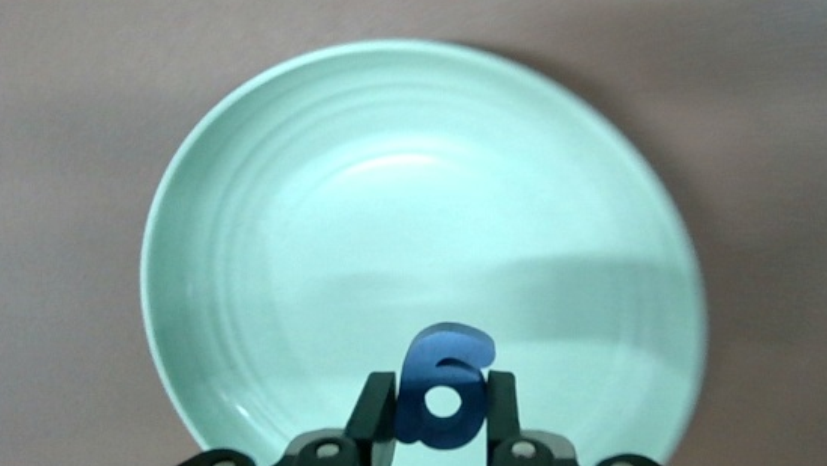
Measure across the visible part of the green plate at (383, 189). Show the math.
Physical size ≈ 18.9 cm
Edges: (143, 253), (693, 255)
Size in the image = √((693 - 143)² + (255 - 253)²) = 550 px
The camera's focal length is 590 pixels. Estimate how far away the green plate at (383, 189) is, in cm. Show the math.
Distance from the camera = focal length × physical size / size in the image = 590 × 18.9 / 550 = 20.3 cm
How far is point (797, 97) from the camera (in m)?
0.191
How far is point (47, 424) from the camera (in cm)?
27.1
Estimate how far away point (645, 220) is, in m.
0.189
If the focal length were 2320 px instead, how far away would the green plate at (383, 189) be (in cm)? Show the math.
Distance from the camera = focal length × physical size / size in the image = 2320 × 18.9 / 550 = 79.7 cm
